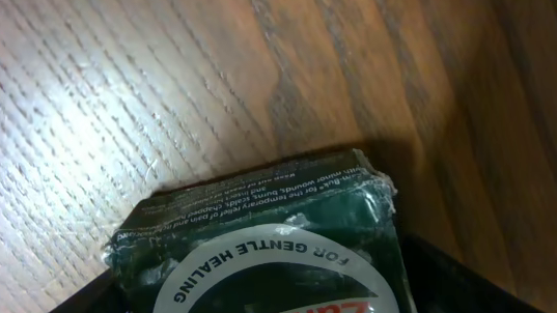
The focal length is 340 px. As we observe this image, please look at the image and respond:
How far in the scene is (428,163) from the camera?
9.4 cm

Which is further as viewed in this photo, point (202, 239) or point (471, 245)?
point (471, 245)

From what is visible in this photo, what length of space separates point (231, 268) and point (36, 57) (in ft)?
0.240

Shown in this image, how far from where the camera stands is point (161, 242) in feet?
0.234

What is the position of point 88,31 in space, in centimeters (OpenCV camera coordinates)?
(-4.8, -3.2, 8.2)

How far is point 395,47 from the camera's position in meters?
0.085

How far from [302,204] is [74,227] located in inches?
2.86

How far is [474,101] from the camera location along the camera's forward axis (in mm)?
90

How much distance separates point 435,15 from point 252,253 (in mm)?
72

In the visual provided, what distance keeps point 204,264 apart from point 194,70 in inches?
1.88

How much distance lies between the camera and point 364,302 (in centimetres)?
7.4

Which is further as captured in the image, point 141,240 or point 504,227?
point 504,227

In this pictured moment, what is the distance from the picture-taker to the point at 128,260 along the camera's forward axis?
0.237 ft

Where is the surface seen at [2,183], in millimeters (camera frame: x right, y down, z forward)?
(-80, 8, 94)

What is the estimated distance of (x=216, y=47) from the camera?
0.084 m

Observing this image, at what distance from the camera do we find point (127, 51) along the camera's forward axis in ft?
0.275

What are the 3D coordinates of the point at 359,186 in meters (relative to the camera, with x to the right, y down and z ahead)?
(0.016, 0.006, 0.069)

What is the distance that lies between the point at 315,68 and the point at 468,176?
5.3 centimetres

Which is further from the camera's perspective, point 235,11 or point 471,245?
point 471,245

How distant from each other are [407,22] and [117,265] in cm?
8.9

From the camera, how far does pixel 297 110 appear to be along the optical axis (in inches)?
3.52
